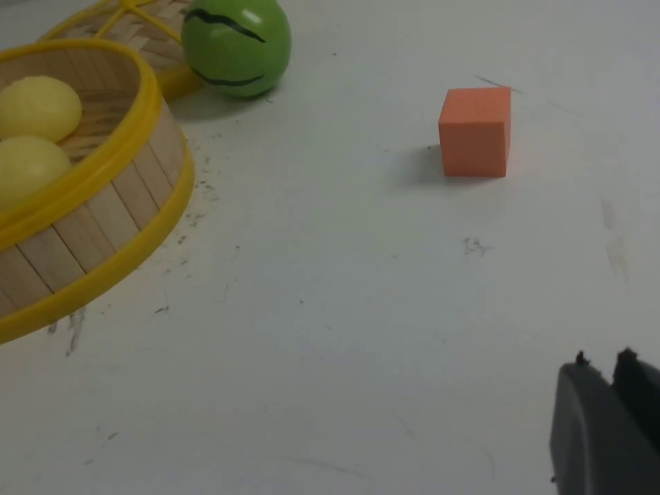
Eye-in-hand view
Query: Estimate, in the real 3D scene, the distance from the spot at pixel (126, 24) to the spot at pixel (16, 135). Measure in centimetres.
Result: 16.0 centimeters
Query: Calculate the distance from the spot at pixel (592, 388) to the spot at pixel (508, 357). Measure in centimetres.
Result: 16.1 centimeters
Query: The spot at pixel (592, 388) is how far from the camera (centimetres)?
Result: 9.7 centimeters
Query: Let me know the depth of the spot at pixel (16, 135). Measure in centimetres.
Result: 39.8 centimeters
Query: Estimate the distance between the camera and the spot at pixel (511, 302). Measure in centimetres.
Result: 27.3 centimeters
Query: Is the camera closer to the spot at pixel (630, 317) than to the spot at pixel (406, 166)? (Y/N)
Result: Y
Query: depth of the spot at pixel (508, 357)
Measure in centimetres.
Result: 25.3 centimeters
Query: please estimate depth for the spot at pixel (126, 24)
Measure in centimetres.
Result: 51.1 centimeters
